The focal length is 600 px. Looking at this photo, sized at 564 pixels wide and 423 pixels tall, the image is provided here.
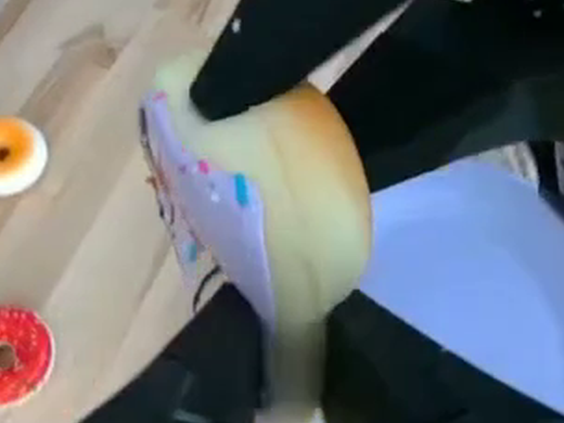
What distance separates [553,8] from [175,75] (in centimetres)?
8.0

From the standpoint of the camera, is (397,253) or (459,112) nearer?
(459,112)

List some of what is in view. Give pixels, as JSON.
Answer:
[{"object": "ring", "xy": [279, 346]}]

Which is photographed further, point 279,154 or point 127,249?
point 127,249

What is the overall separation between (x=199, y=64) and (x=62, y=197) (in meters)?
0.259

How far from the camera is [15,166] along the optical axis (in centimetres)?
32.3

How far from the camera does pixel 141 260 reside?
32.8 centimetres

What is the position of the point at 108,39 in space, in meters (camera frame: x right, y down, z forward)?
(-0.116, -0.114, 0.392)

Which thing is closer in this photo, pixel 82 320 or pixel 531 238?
pixel 82 320

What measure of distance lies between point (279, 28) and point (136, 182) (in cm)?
26.8

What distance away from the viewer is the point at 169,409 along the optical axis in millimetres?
60

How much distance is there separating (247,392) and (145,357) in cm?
25.1

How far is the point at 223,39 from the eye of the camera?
98 millimetres

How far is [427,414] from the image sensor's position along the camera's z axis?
6.2 cm

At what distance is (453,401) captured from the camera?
6.4cm

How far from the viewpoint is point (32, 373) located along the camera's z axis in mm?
278

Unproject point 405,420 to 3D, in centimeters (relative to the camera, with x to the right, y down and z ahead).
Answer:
(1.3, 2.2, 6.4)

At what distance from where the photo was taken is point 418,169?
4.62 inches
